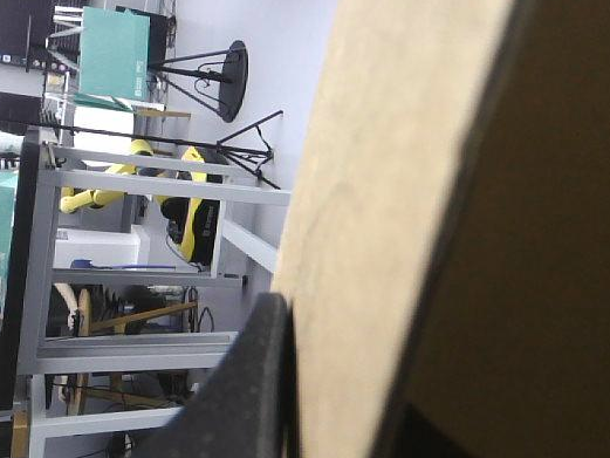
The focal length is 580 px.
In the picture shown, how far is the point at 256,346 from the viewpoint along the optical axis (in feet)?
0.311

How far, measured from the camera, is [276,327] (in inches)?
3.99

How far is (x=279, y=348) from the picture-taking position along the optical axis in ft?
0.314

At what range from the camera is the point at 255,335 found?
0.323 ft

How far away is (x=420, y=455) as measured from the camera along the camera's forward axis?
67 millimetres

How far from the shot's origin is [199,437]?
0.071 m

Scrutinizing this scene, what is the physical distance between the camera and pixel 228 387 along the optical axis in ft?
0.274

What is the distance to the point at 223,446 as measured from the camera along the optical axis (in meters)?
0.069

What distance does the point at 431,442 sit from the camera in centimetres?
7.0
